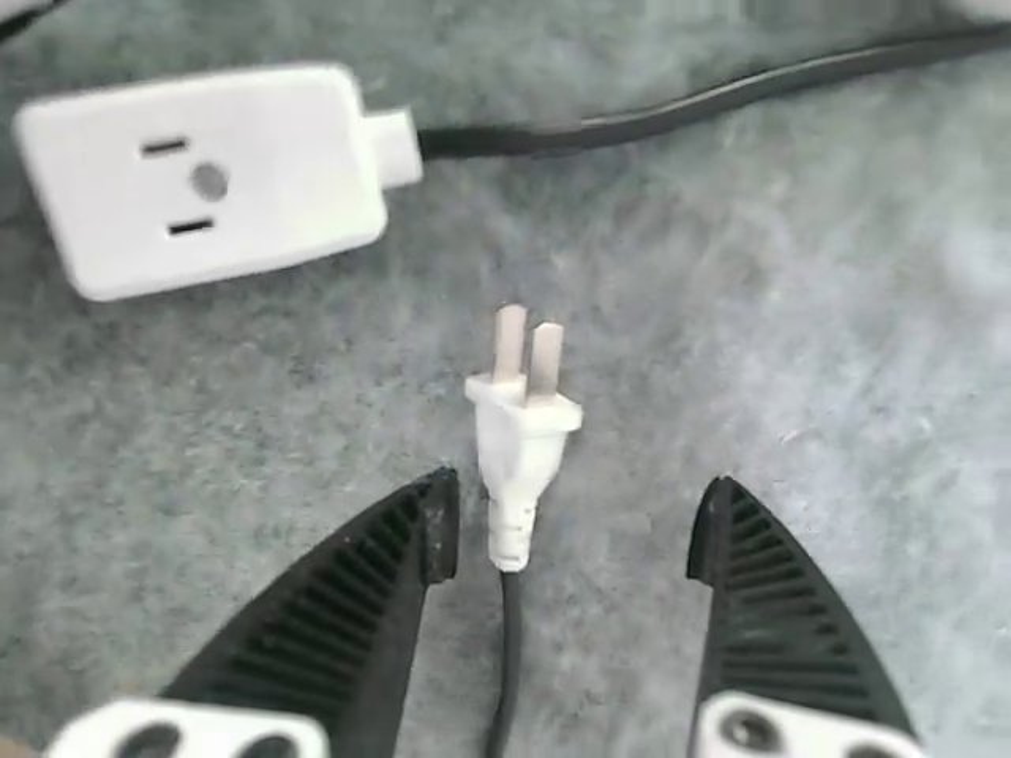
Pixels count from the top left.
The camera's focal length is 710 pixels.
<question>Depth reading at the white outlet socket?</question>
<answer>10.7 centimetres</answer>
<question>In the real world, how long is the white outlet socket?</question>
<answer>5.6 centimetres</answer>
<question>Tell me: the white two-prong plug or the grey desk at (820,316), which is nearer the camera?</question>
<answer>the white two-prong plug</answer>
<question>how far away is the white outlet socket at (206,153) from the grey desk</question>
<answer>12.4 centimetres</answer>
